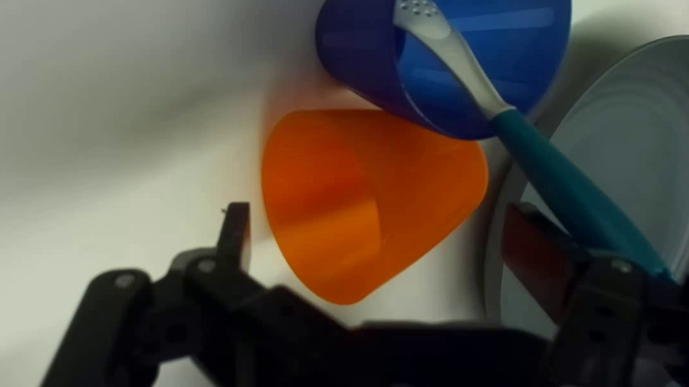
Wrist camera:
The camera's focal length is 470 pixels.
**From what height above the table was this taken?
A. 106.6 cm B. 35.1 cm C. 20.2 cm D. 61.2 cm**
C

